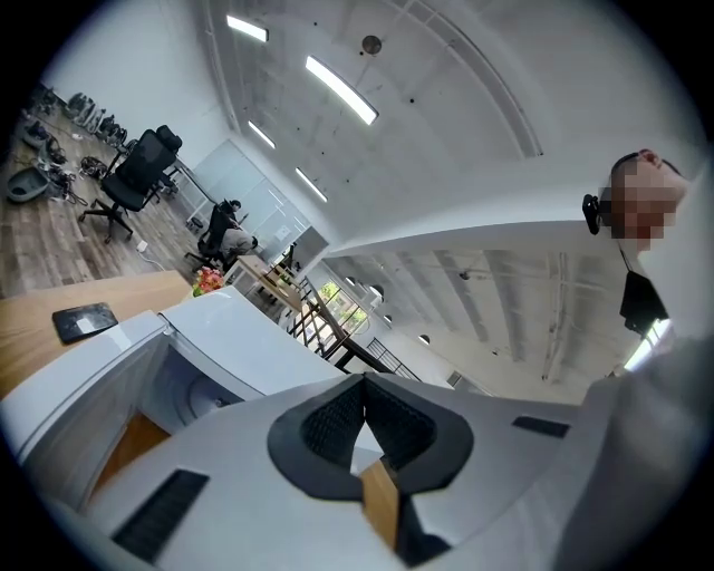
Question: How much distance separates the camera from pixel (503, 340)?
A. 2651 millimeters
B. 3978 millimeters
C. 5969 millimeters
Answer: B

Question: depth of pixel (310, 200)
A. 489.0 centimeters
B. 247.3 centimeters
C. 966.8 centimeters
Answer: A

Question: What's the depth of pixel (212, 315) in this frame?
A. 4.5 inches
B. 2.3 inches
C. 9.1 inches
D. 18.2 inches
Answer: C

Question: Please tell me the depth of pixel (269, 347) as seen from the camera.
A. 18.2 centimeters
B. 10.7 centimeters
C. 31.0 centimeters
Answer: C

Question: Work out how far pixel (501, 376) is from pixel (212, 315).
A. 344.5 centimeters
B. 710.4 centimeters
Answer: B

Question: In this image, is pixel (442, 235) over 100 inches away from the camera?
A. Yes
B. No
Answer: B

